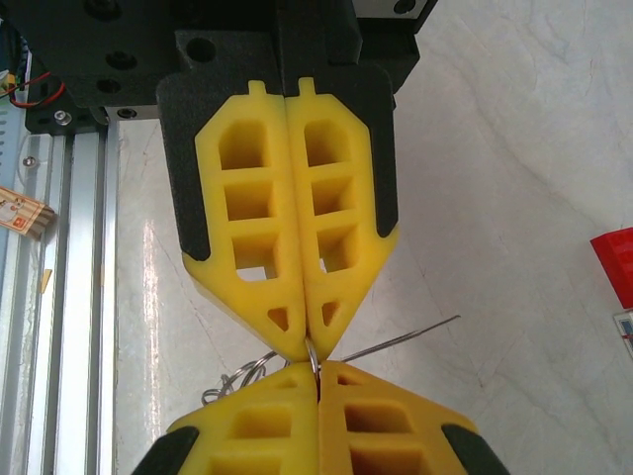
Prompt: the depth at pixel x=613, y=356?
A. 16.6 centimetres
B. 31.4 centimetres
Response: B

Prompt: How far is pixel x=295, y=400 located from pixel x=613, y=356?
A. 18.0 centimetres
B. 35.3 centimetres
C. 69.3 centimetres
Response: B

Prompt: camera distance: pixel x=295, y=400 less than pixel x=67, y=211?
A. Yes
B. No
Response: A

